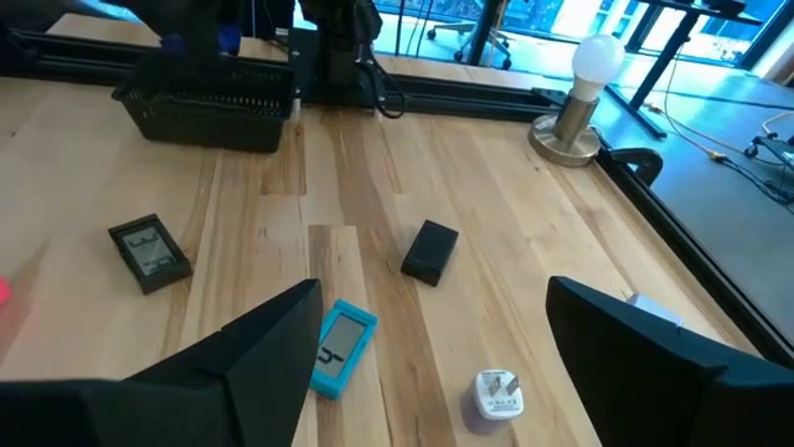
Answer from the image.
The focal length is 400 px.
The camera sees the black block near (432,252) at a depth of 35.9 cm.
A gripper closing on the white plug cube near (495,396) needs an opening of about 3.2 cm.
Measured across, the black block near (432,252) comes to 3.5 cm.
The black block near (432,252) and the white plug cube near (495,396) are 13.8 cm apart.
